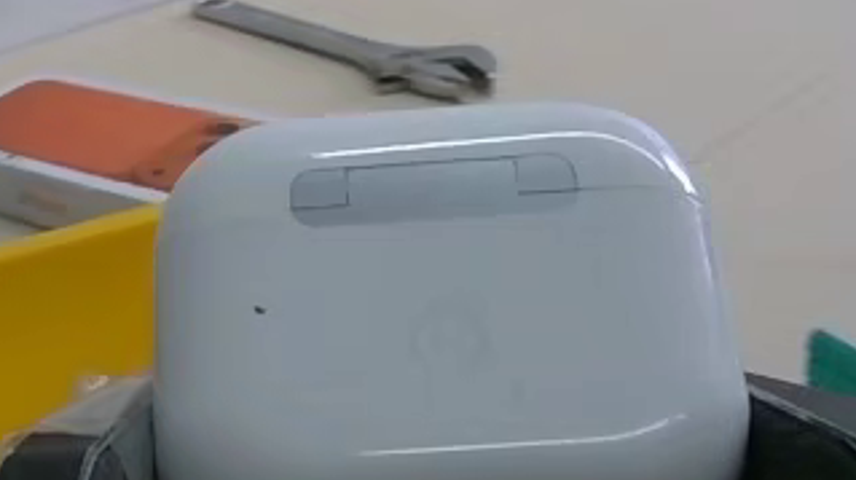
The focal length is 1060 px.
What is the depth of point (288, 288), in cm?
9.5
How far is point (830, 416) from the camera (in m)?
0.08
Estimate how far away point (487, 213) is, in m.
0.10
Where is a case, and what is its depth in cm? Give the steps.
Position in the image: (452, 341)
Edge pixels: (153, 361), (734, 330)
Size in pixels = √((734 − 153)² + (361 − 330)²) = 582 px
True size ≈ 5.2 cm
Depth = focal length × true size ÷ size in pixels = 1060 × 5.2 ÷ 582 = 9.5 cm
